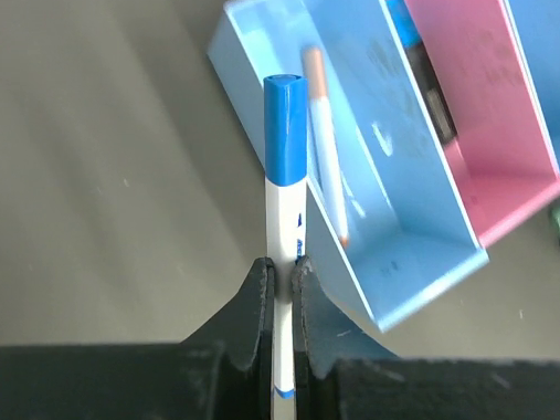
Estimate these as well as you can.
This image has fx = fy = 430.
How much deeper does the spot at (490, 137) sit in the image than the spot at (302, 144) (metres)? 0.162
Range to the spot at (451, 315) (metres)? 0.326
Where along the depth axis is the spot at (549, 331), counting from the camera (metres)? 0.366
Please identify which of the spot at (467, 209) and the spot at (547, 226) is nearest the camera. spot at (467, 209)
